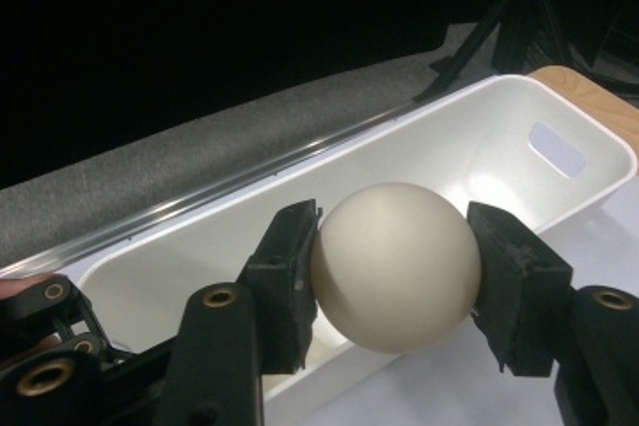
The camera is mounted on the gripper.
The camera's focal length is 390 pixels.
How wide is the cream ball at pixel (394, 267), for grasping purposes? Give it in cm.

About 3.7 cm

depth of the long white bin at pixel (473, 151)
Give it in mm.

About 288 mm

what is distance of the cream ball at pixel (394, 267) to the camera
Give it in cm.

About 8.1 cm

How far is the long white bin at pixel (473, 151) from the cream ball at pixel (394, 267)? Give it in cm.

About 22.9 cm

